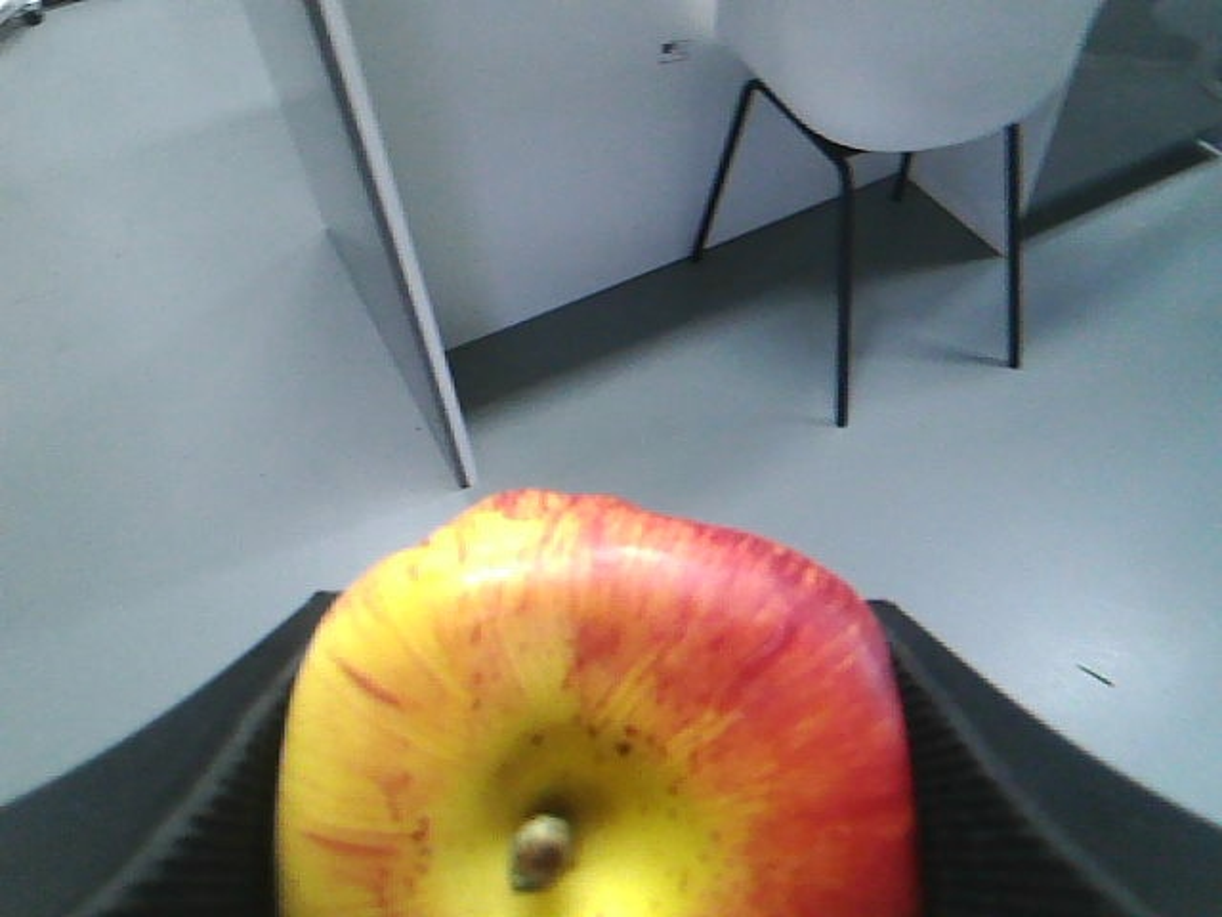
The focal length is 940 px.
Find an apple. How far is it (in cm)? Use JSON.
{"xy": [590, 688], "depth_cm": 9.0}
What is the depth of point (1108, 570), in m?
1.449
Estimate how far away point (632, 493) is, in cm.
158.3
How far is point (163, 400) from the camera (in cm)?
175.9
